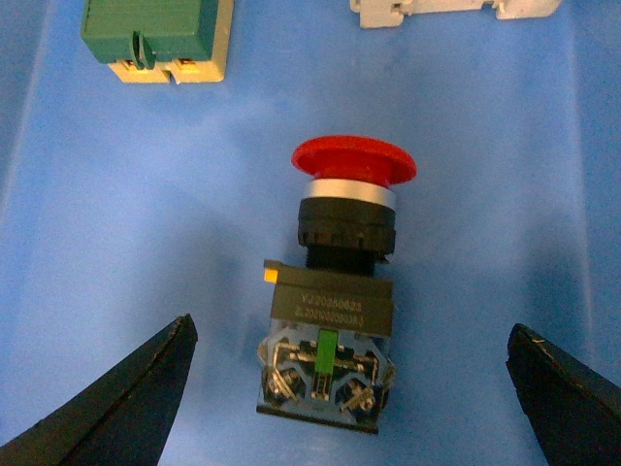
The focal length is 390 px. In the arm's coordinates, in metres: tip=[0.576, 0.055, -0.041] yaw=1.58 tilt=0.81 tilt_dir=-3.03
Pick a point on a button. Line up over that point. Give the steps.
Button: at (335, 292)
Spot straight below the gripper: (344, 320)
Error right in the image ≈ -0.002 m
Error up in the image ≈ 0.007 m
Image right, in the arm's axes = (cos(yaw), sin(yaw)) = (cos(1.58), sin(1.58)) = (-0.009, 1.000)
Image up, in the arm's axes = (-sin(yaw), cos(yaw)) = (-1.000, -0.009)
Move = error right * image right + error up * image up = -0.002 * (-0.009, 1.000) + 0.007 * (-1.000, -0.009) = (-0.007, -0.002) m
New position = tip + move = (0.576, 0.055) + (-0.007, -0.002) = (0.569, 0.053) m
Distance to move = sqrt((-0.007)^2 + (-0.002)^2) = 0.007 m
Already lined up (within 0.02 m)? 0.007 < 0.02, so yes
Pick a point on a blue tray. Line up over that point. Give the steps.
Blue tray: at (108, 223)
Spot straight below the gripper: (344, 320)
Error right in the image ≈ -0.091 m
Error up in the image ≈ 0.038 m
Image right, in the arm's axes = (cos(yaw), sin(yaw)) = (cos(1.58), sin(1.58)) = (-0.009, 1.000)
Image up, in the arm's axes = (-sin(yaw), cos(yaw)) = (-1.000, -0.009)
Move = error right * image right + error up * image up = -0.091 * (-0.009, 1.000) + 0.038 * (-1.000, -0.009) = (-0.037, -0.091) m
New position = tip + move = (0.576, 0.055) + (-0.037, -0.091) = (0.539, -0.036) m
Distance to move = sqrt((-0.037)^2 + (-0.091)^2) = 0.098 m
Already lined up (within 0.02 m)? 0.098 >= 0.02, so no
